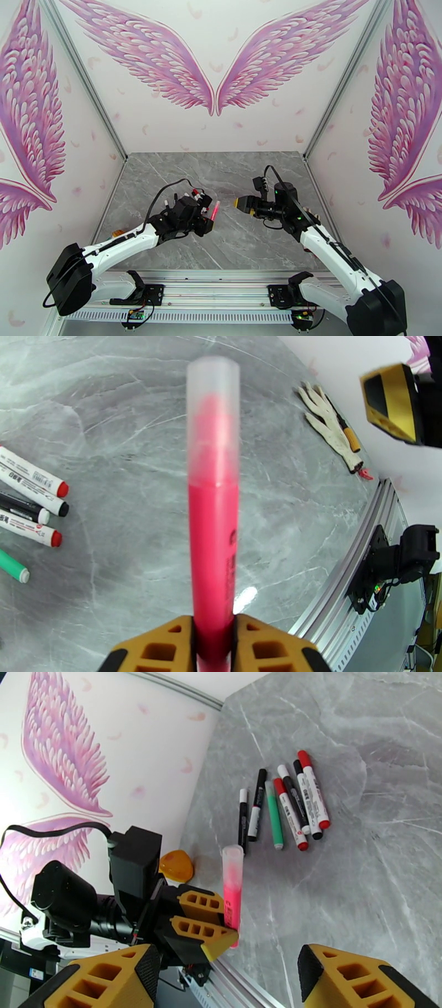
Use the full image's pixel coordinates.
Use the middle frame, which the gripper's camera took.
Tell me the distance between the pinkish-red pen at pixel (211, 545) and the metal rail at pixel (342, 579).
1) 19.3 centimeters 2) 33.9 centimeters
2)

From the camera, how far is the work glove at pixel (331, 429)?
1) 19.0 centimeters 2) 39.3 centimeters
2)

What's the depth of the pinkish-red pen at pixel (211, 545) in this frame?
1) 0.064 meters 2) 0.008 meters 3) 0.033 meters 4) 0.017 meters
1)

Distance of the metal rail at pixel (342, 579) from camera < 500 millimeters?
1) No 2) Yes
2)

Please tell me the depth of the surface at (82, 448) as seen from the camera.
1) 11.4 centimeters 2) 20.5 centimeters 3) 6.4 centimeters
2)

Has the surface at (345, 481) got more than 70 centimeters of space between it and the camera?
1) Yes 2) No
2)

